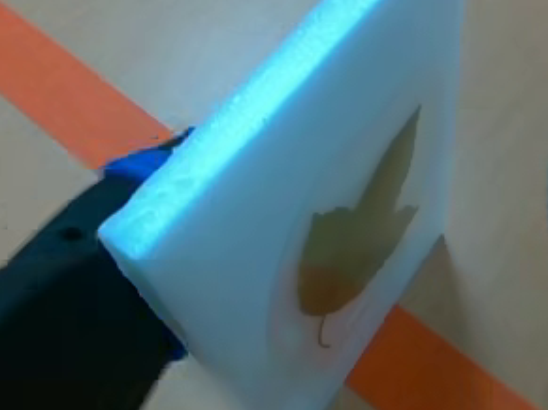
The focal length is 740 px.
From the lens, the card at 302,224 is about 4.0 inches away.
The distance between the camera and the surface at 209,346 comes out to 3.8 inches.
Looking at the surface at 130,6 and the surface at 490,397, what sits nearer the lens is the surface at 490,397.
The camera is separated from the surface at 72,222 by 3.9 inches.
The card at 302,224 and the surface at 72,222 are 1.2 inches apart.
